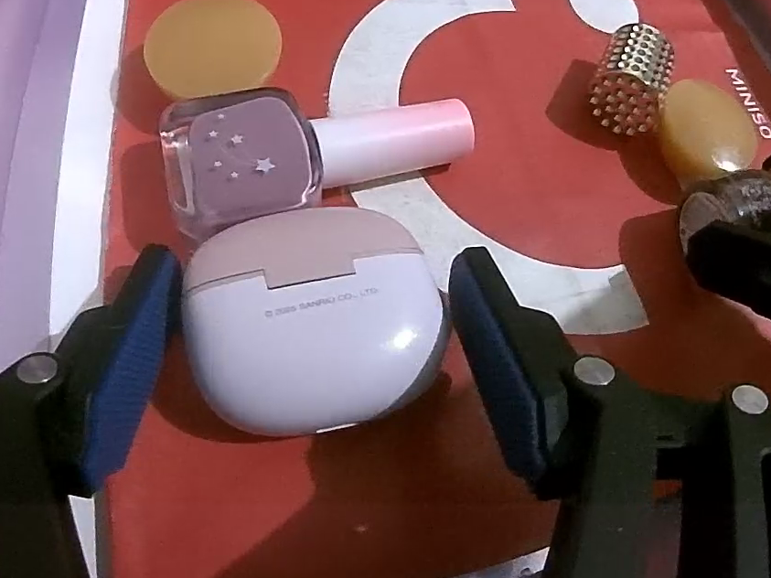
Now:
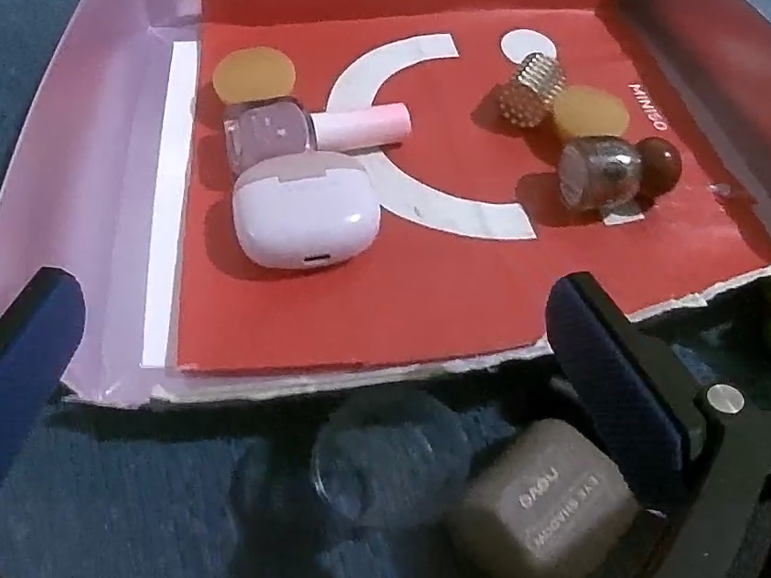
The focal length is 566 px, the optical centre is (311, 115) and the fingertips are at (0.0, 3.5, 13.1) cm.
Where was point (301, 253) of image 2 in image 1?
[313, 421]
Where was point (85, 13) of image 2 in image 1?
out of view
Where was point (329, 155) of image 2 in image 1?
[353, 221]
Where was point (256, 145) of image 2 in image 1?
[220, 186]
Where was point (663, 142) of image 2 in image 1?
out of view
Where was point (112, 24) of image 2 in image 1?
out of view
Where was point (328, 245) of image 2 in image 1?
[360, 405]
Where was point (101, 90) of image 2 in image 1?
out of view
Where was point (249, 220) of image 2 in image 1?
[220, 360]
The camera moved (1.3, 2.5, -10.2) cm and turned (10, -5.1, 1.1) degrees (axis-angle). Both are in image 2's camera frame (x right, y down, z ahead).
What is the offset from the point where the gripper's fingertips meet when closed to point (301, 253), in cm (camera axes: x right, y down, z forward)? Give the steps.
In image 1: (313, 421)
Lens distortion: noticeable, but triangulation still works here
Without the rotation = (313, 421) rotated by (-10, 5.1, -1.1) degrees = (375, 565)
Disparity in y = 565 - 253 = 312 px
Pixels from centre = 565 - 115 = 450 px
Depth = (focal length * move down - pixels from centre * move ahead) / disparity = (566 * 2.5 - 450 * (-10.2)) / 312 = (1415 - (-4590)) / 312 = 6005 / 312 = 19.2 cm
Right of the camera = (x - centre x) * depth / focal length = (301 - 311) * 19.2 / 566 = -0.3 cm
Down from the camera = (y - centre y) * depth / focal length = (253 - 115) * 19.2 / 566 = 4.7 cm
Offset = (right, down, depth) - fingertips = (-0.3, 4.7, 19.2) - (0.0, 3.5, 13.1) = (-0.3, 1.2, 6.1) cm
Between the fingers? no
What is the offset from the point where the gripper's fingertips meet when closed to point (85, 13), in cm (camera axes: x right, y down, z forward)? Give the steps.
In image 1: out of view, so can't triangulate
Depth ~ 21.1 cm
Right of the camera ~ -9.0 cm
Down from the camera ~ -4.1 cm
Offset = (right, down, depth) - fingertips = (-9.0, -4.1, 21.1) - (0.0, 3.5, 13.1) = (-9.0, -7.6, 8.0) cm
Between the fingers? no
